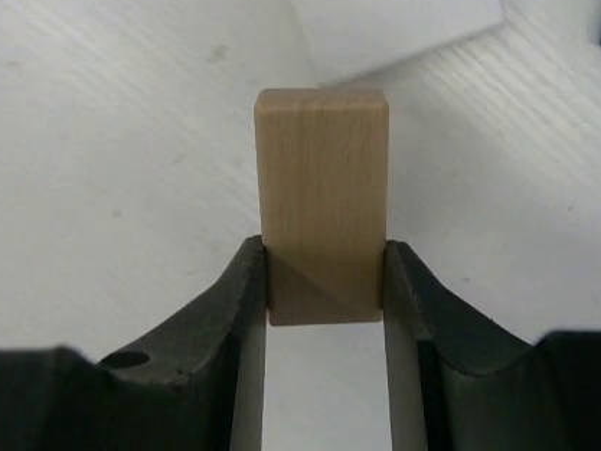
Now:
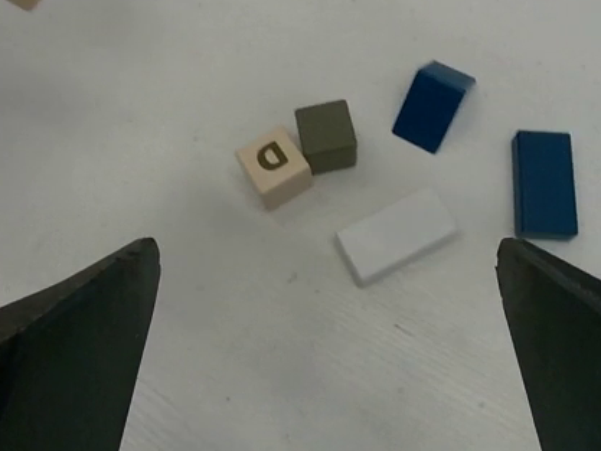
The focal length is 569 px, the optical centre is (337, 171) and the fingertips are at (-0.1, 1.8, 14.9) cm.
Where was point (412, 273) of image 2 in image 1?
[408, 72]
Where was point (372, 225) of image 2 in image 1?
out of view
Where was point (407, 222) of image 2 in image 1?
out of view
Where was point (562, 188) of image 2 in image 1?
out of view
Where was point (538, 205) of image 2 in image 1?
out of view
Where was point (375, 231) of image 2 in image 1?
[358, 0]
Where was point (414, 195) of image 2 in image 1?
out of view
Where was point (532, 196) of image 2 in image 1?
out of view
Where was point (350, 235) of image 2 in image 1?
[314, 6]
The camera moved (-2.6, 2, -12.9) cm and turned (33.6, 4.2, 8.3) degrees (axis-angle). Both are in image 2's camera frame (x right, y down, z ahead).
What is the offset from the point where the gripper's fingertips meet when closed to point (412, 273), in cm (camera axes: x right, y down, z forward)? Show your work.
Same point in image 1: (408, 72)
Lens distortion: small
With the camera's turn undone = (408, 72) rotated by (-33.6, -4.2, -8.3) degrees = (378, 412)
Shift in y = 412 - 273 = 139 px
Pixels from centre = 412 - 171 = 241 px
Depth = (focal length × move down - pixels from centre × move ahead) / shift = (569 × 2 - 241 × (-12.9)) / 139 = (1138 - (-3108.9)) / 139 = 4246.9 / 139 = 30.6 cm
Right of the camera = (x - centre x) × depth / focal length = (412 - 337) × 30.6 / 569 = 4.0 cm
Down from the camera = (y - centre y) × depth / focal length = (273 - 171) × 30.6 / 569 = 5.5 cm
From the fingertips = (right, down, depth) - fingertips = (4.0, 5.5, 30.6) - (-0.1, 1.8, 14.9) = (4.1, 3.7, 15.7) cm
Between the fingers? no
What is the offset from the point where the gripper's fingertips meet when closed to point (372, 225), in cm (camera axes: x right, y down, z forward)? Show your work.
Same point in image 1: out of view, so can't triangulate
Depth ≈ 29.9 cm
Right of the camera = (x - centre x) × depth / focal length = (372 - 337) × 29.9 / 569 = 1.8 cm
Down from the camera = (y - centre y) × depth / focal length = (225 - 171) × 29.9 / 569 = 2.8 cm
From the fingertips = (right, down, depth) - fingertips = (1.8, 2.8, 29.9) - (-0.1, 1.8, 14.9) = (1.9, 1.0, 15.0) cm
Between the fingers? no
